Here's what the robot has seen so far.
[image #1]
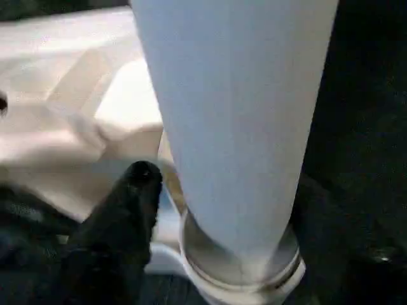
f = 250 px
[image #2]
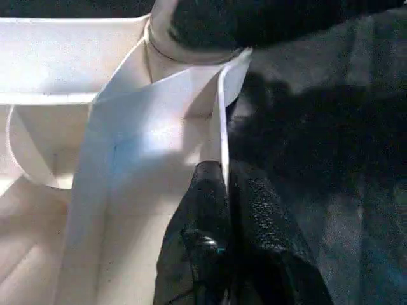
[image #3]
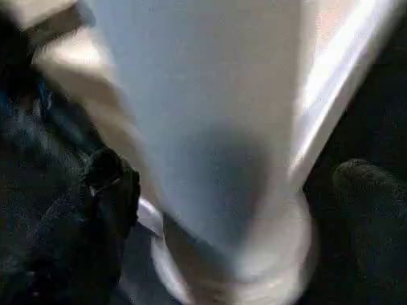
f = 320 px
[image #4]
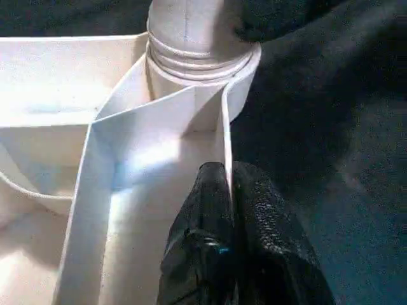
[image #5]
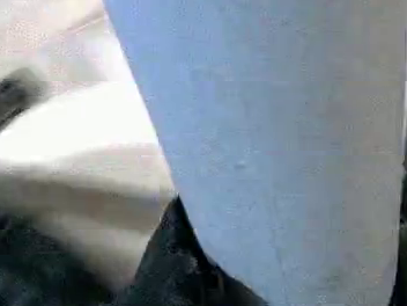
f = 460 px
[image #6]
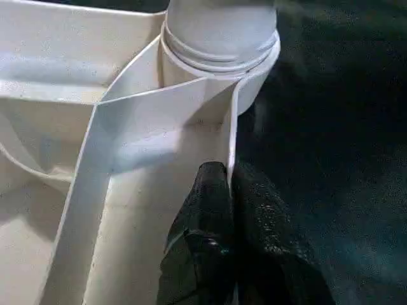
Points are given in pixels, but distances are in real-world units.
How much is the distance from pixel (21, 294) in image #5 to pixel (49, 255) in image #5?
0.8 inches
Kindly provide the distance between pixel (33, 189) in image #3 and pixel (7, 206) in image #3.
0.6 inches
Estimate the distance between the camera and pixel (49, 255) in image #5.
8.9 inches
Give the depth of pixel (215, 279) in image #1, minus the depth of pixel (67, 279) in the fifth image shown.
-4.6 inches
